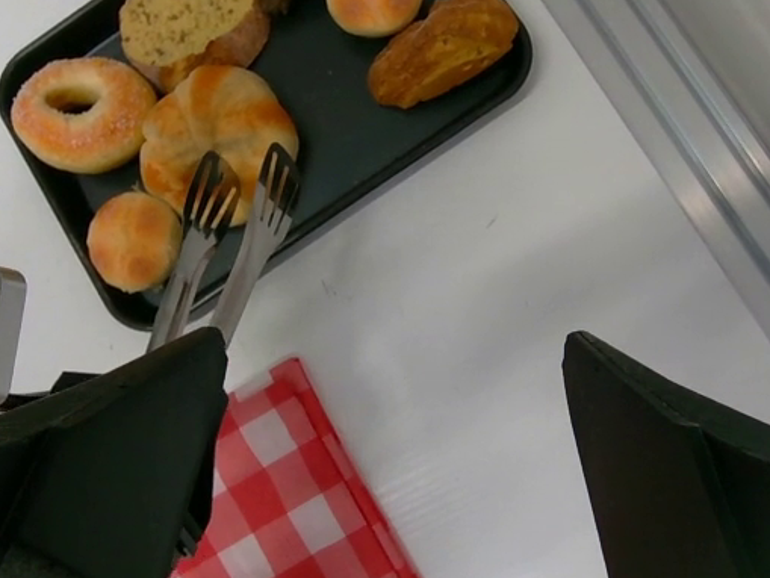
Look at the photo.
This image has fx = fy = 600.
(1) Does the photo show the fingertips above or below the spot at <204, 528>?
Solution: above
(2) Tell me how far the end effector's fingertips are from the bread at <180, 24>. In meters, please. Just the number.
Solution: 0.370
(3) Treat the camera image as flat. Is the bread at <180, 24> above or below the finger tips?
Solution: above
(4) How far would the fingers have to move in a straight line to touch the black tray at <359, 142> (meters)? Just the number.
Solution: 0.293
